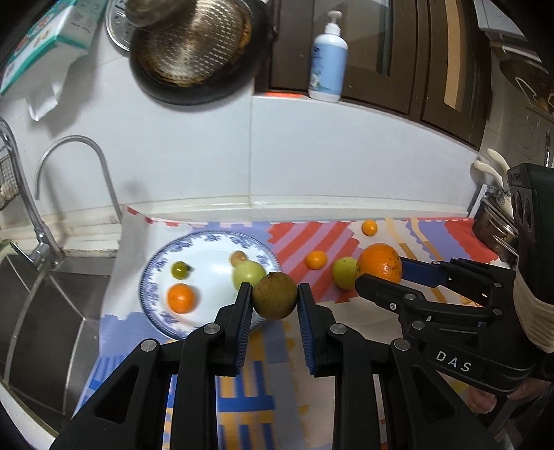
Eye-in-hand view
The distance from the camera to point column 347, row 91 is 13.6in.
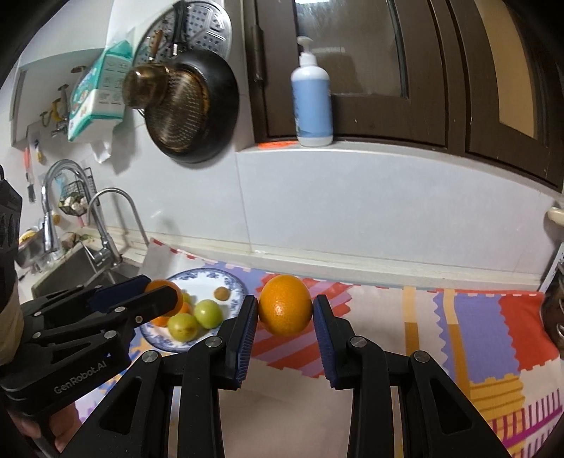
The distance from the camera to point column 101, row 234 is 19.5in.
